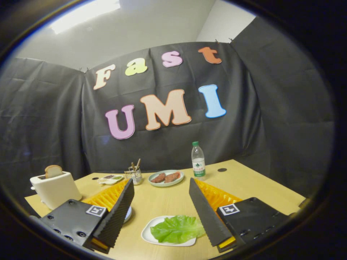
Input: What's the camera's distance to the small flat dish at (109, 179)? No need to be exact. Reply in plain English.
Output: The photo places the small flat dish at (109, 179) at a depth of 70 centimetres.
Input: Need depth of the wooden counter at (165, 202) from the camera. No need to be exact. Reply in plain English.
Output: The z-distance from the camera to the wooden counter at (165, 202) is 41 centimetres.
Input: How much deeper does the spot at (128, 161) sit in the image than the spot at (191, 205)? No need to be exact. Reply in plain English.
Output: Taking the spot at (191, 205) as the reference, the spot at (128, 161) is farther away by 65 centimetres.
Input: what's the real distance the wooden counter at (165, 202) to the small flat dish at (109, 179)
No need to be exact. Reply in plain English.
Output: The actual distance between the wooden counter at (165, 202) and the small flat dish at (109, 179) is close to 53 centimetres.
